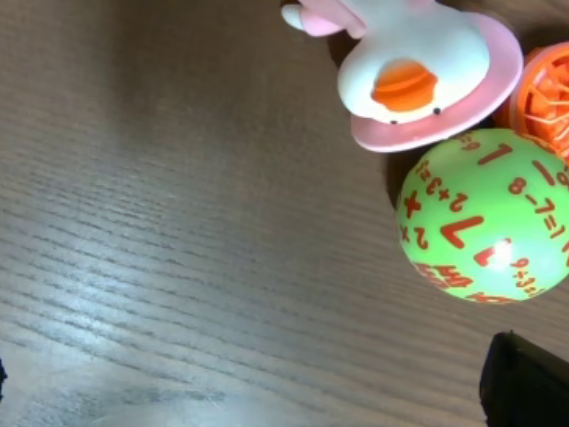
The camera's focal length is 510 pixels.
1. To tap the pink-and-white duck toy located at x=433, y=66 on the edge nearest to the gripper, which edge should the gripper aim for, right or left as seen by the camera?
Left
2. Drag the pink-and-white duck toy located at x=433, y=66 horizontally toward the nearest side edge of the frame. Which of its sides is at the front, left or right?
Right
